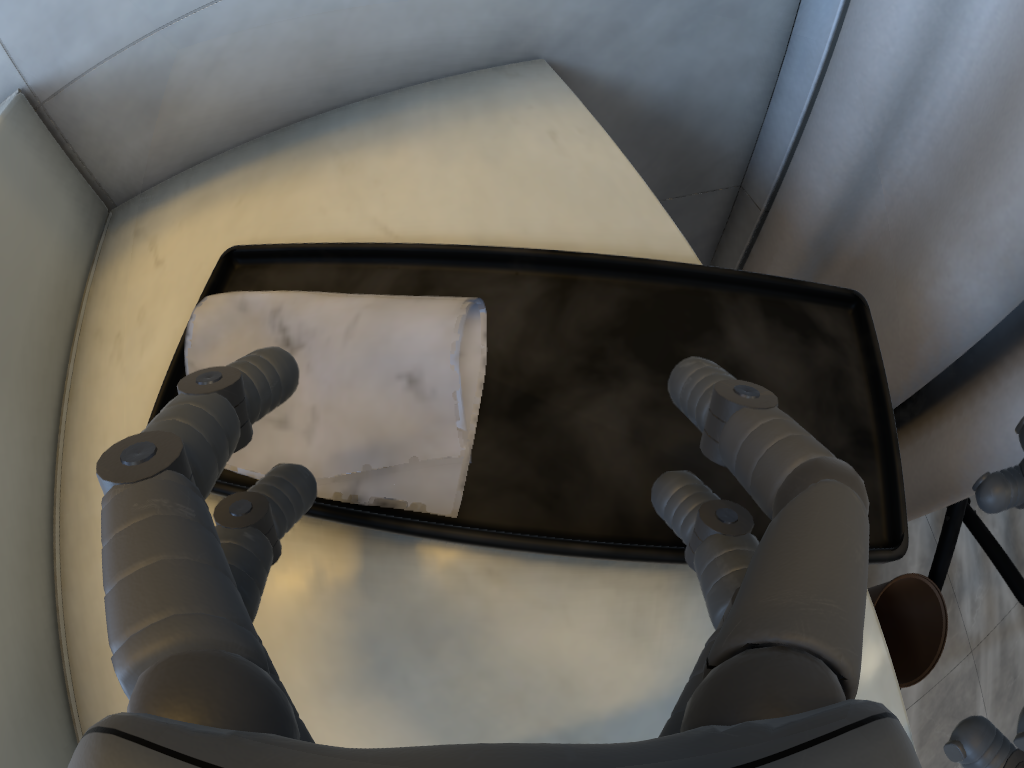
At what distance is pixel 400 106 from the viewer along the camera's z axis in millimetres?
289

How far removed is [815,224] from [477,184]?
334 millimetres

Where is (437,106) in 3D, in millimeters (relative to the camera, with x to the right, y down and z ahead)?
(-49, -181, 285)

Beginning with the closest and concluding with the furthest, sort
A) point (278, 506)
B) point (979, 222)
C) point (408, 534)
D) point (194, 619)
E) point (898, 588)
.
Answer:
point (194, 619) < point (278, 506) < point (408, 534) < point (979, 222) < point (898, 588)

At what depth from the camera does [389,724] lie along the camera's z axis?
0.14 meters

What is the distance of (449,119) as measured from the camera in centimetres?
27.7

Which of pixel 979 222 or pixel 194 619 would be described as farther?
pixel 979 222

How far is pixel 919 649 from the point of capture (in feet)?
1.96

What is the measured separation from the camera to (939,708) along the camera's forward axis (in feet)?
2.15

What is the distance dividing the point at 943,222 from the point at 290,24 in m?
0.45

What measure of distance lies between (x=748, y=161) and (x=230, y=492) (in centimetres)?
56.0

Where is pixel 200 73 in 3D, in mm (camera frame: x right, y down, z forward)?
(-203, -202, 232)

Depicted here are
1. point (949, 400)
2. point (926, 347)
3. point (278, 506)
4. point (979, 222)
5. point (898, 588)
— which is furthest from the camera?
point (898, 588)

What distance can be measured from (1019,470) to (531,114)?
0.32m

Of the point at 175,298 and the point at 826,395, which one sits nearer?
the point at 826,395

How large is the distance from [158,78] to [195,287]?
156mm

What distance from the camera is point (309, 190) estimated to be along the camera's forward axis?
25.6 centimetres

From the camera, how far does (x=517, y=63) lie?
308 millimetres

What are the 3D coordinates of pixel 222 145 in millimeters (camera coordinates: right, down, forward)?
(-209, -172, 286)

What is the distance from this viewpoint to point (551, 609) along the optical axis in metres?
0.15

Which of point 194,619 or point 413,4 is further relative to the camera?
point 413,4

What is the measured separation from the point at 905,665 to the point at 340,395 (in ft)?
3.39

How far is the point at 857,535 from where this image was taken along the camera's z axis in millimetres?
58
